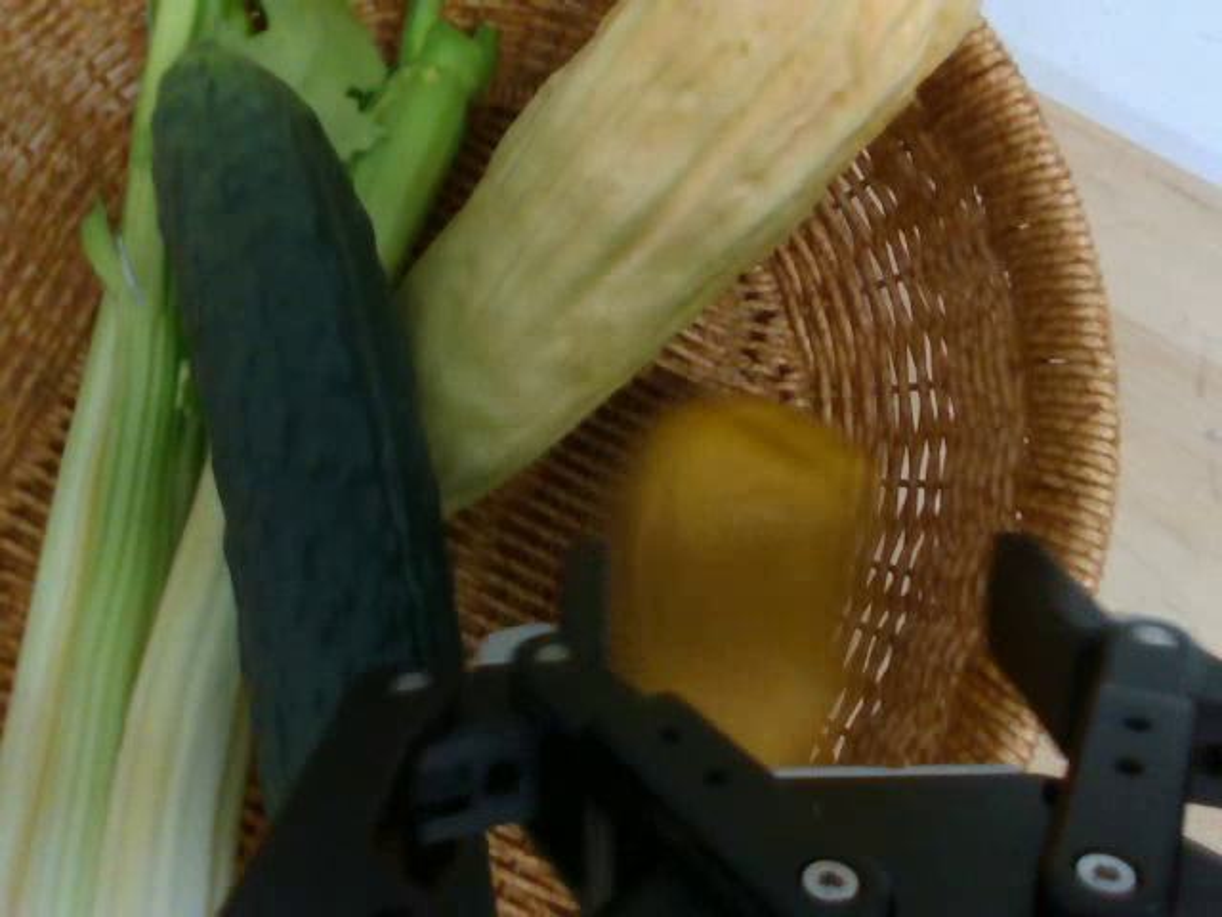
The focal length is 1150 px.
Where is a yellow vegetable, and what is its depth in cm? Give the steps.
Pixel: (690, 138)
Opposite edges: (539, 94), (735, 275)
Size in pixels = sqrt((735 - 539)^2 + (275 - 94)^2) = 267 px
Real size: about 5.2 cm
Distance = focal length * real size / size in pixels = 1150 * 5.2 / 267 = 22.4 cm
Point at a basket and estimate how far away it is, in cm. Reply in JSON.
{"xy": [930, 314], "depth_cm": 26.8}
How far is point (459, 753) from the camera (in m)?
0.13
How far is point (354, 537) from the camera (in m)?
0.20
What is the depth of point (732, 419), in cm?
28.7
